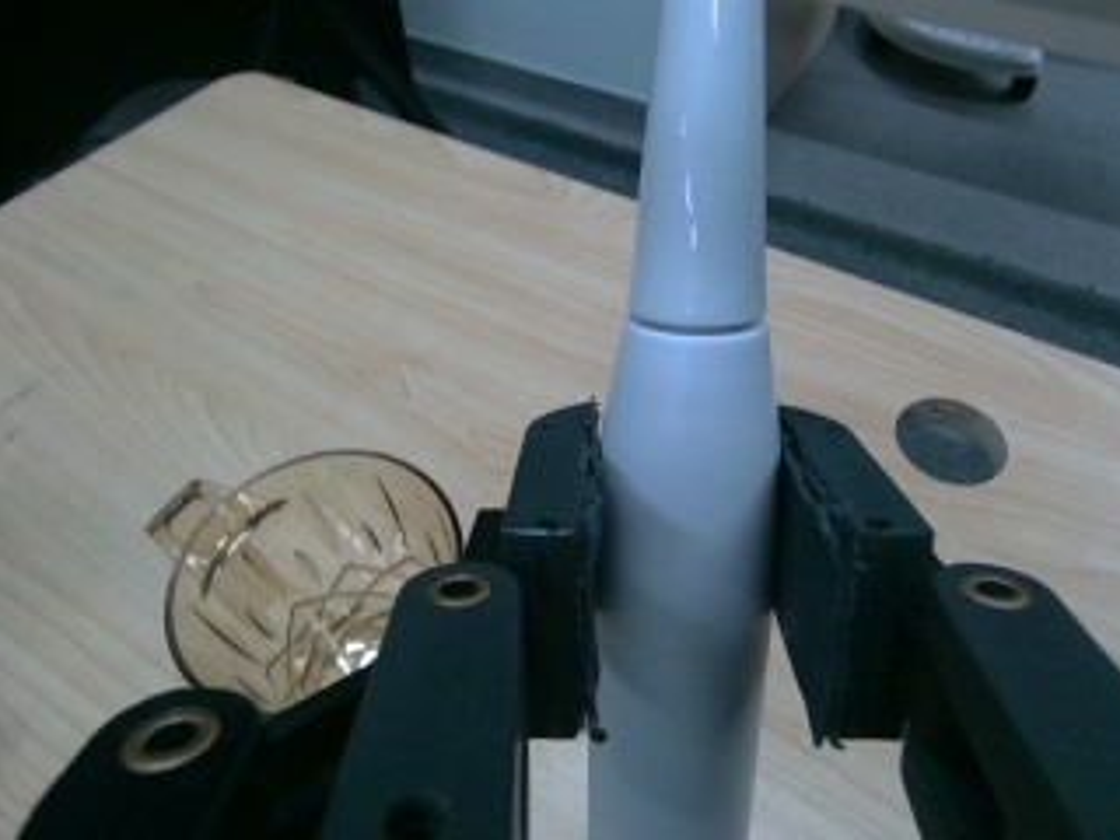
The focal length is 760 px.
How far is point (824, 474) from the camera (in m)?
0.084
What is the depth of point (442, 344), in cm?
38.7
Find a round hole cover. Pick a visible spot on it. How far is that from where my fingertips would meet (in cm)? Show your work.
Where the fingertips would meet: at (674, 463), depth ≈ 11.2 cm
Round hole cover: at (946, 435), depth ≈ 35.4 cm
Ahead = object depth - fingertip depth = 35.4 - 11.2 = 24.2 cm
Right of the fingertips ≈ 14.6 cm
Down from the fingertips ≈ 0.1 cm
Distance = √(ahead² + right² + down²) = √(24.2² + 14.6² + 0.1²) = 28.3 cm
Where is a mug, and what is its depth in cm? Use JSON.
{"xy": [306, 572], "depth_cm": 25.3}
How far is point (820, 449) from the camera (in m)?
0.090
